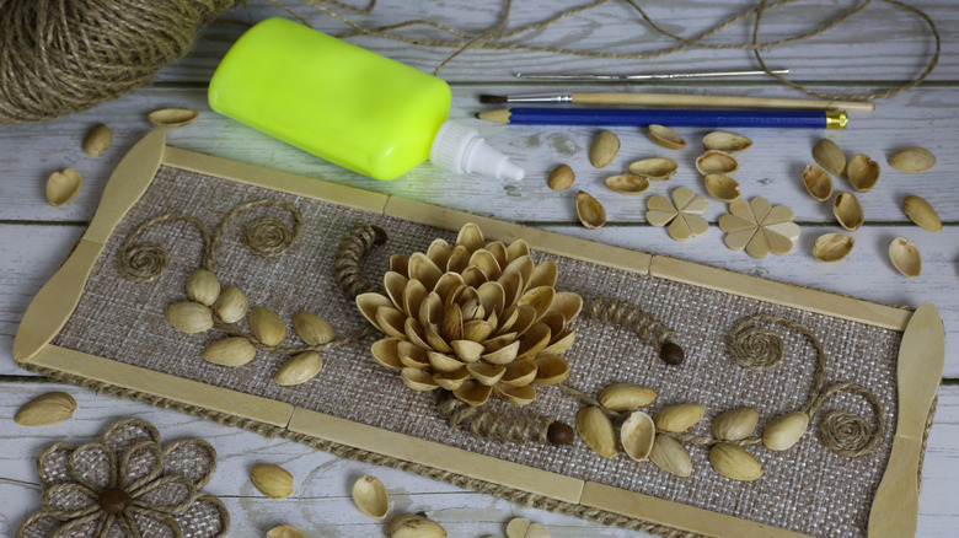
* **depth to the white bottle nozzle:** 55.6cm
* **depth to the yellow glue bottle:** 55.2cm
* **depth to pixel (21, 296):** 55.5cm
* **depth to the paintbrush:** 58.9cm
* **depth to the acorn-like nut near (46, 409):** 52.6cm
* **depth to pixel (440, 191):** 57.5cm
